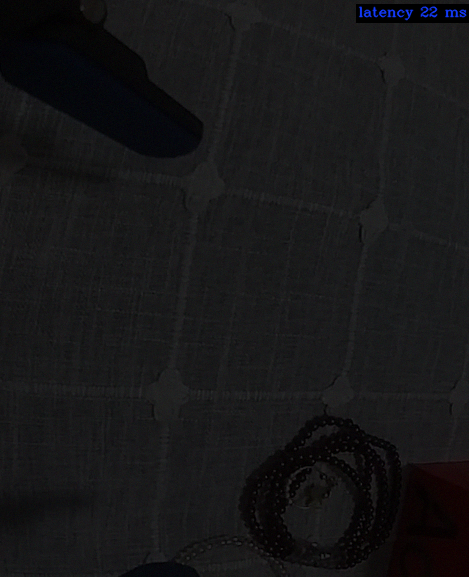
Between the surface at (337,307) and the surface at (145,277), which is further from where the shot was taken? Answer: surface at (337,307)
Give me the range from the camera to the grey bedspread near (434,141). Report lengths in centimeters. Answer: 20.1
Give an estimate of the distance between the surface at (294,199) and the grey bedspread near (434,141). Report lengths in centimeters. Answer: 8.0
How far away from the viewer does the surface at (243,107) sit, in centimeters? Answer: 16.8
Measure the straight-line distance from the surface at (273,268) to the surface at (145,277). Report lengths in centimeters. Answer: 4.6
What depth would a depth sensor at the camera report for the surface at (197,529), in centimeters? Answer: 16.4
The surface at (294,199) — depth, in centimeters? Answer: 17.6
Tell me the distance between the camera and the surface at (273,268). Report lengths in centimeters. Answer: 17.4
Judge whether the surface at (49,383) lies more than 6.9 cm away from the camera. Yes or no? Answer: Yes
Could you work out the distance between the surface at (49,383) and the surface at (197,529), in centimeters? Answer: 7.7
